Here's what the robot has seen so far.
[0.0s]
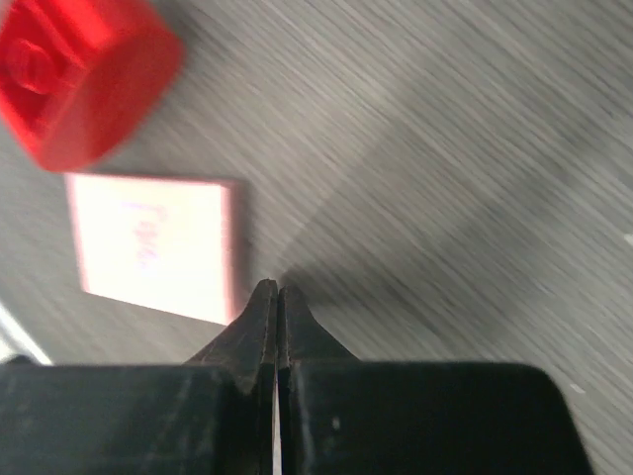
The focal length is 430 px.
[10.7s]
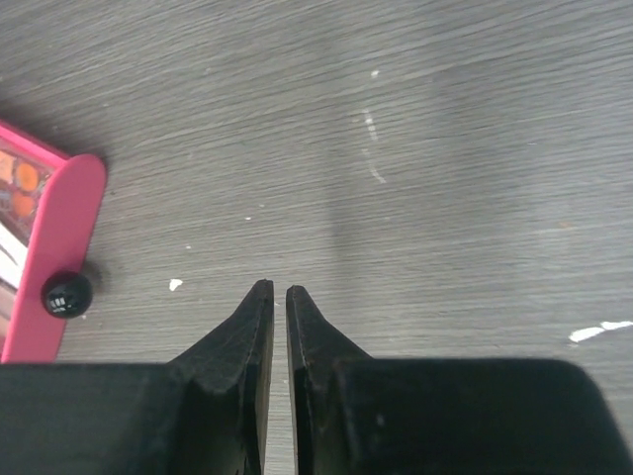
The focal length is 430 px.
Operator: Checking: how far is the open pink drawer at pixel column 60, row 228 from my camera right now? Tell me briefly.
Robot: Maybe 244 mm.
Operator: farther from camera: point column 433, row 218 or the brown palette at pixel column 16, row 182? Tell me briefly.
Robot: The brown palette at pixel column 16, row 182 lies farther out.
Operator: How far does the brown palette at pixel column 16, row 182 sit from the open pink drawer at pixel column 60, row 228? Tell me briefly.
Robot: About 52 mm apart.
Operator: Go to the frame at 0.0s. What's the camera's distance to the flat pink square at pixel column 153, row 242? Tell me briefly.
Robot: 155 mm or so.
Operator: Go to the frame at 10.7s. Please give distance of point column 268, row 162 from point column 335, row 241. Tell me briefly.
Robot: About 58 mm, straight-line.
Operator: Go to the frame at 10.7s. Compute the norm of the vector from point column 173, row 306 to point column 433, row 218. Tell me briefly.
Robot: Estimated: 168 mm.
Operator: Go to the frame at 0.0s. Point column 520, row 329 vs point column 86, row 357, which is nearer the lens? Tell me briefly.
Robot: Point column 520, row 329 sits closer.
